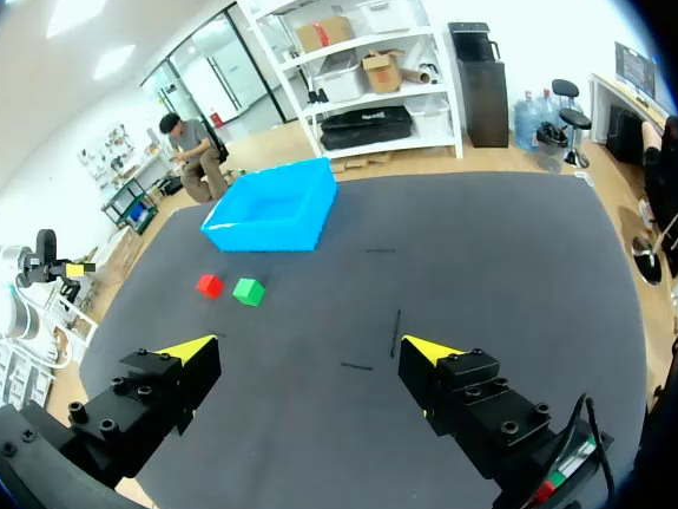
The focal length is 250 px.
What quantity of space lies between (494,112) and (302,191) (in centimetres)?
171.0

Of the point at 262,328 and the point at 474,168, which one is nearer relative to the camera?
the point at 262,328

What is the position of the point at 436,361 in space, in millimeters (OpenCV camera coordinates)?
(37, 39, 82)

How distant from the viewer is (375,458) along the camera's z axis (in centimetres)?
17.9

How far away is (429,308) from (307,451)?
0.21 meters

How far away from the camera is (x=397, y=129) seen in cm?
163.6

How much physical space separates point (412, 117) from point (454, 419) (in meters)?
1.89

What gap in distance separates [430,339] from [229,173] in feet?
9.43

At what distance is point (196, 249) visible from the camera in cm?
52.0

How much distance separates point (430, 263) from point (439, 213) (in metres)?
0.10

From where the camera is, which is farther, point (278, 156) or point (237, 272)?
point (278, 156)

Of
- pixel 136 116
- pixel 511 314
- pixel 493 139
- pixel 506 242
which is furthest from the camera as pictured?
pixel 136 116

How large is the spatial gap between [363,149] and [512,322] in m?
1.79

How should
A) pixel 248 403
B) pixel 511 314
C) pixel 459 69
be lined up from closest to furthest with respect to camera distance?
1. pixel 511 314
2. pixel 248 403
3. pixel 459 69

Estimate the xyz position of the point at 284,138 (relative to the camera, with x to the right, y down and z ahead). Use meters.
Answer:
(-0.667, -1.474, 2.885)

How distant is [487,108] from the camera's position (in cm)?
131.9

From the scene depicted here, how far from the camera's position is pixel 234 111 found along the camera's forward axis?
3339 millimetres

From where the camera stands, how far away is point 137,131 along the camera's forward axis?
3182 millimetres

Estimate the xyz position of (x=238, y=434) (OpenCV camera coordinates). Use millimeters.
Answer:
(-116, 219, 227)

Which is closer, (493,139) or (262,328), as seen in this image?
(262,328)

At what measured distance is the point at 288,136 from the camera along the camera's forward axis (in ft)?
9.57

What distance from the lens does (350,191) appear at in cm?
46.2

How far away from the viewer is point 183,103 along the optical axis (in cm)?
317.0
